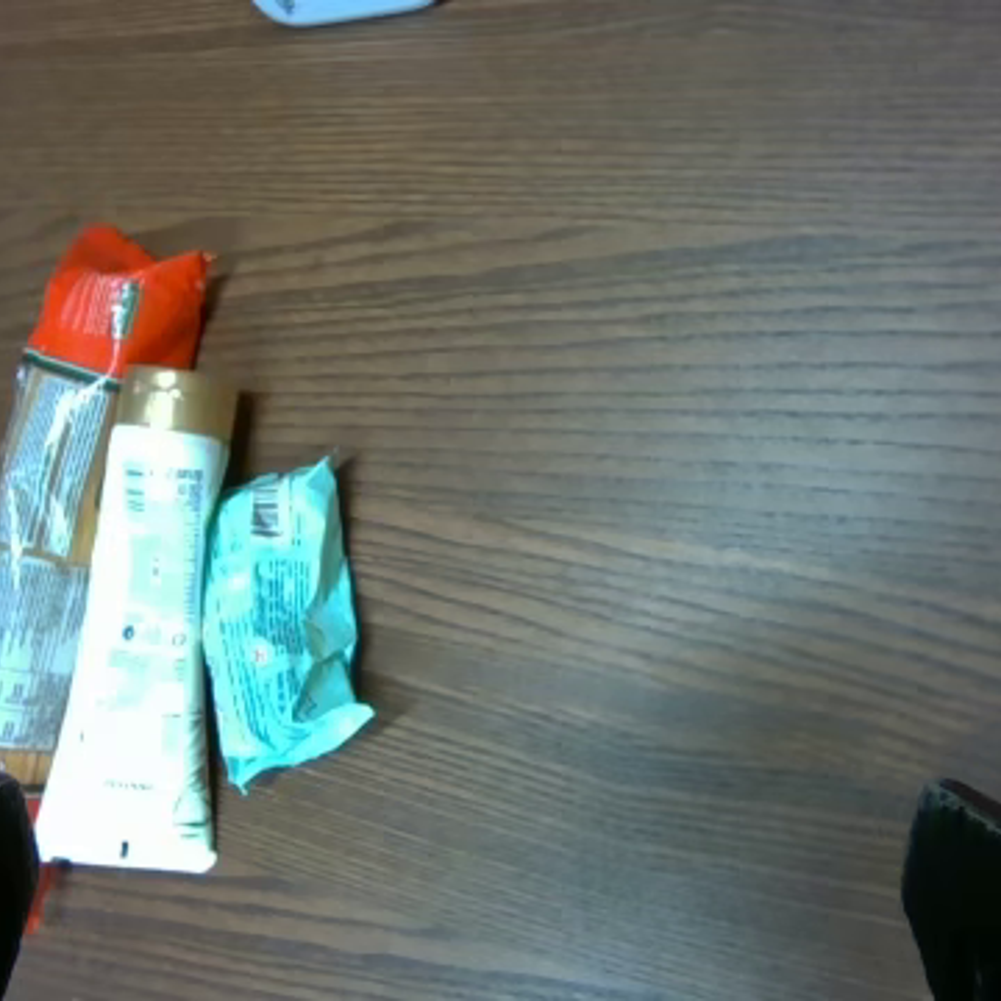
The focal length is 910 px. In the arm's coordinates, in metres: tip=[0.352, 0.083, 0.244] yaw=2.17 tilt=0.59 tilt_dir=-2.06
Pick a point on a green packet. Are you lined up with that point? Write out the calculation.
Green packet: at (279, 610)
Spot straight below the gripper: (674, 648)
Error right in the image ≈ -0.149 m
Error up in the image ≈ 0.014 m
Image right, in the arm's axes = (cos(yaw), sin(yaw)) = (cos(2.17), sin(2.17)) = (-0.564, 0.826)
Image up, in the arm's axes = (-sin(yaw), cos(yaw)) = (-0.826, -0.564)
Move = error right * image right + error up * image up = -0.149 * (-0.564, 0.826) + 0.014 * (-0.826, -0.564) = (0.072, -0.131) m
New position = tip + move = (0.352, 0.083) + (0.072, -0.131) = (0.424, -0.048) m
Distance to move = sqrt(0.072^2 + (-0.131)^2) = 0.149 m
Lined up (within 0.02 m)? 0.149 >= 0.02, so no
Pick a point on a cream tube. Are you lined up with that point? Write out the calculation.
Cream tube: at (123, 807)
Spot straight below the gripper: (674, 648)
Error right in the image ≈ -0.225 m
Error up in the image ≈ -0.070 m
Image right, in the arm's axes = (cos(yaw), sin(yaw)) = (cos(2.17), sin(2.17)) = (-0.564, 0.826)
Image up, in the arm's axes = (-sin(yaw), cos(yaw)) = (-0.826, -0.564)
Move = error right * image right + error up * image up = -0.225 * (-0.564, 0.826) + (-0.070) * (-0.826, -0.564) = (0.185, -0.146) m
New position = tip + move = (0.352, 0.083) + (0.185, -0.146) = (0.537, -0.063) m
Distance to move = sqrt(0.185^2 + (-0.146)^2) = 0.236 m
Lined up (within 0.02 m)? 0.236 >= 0.02, so no
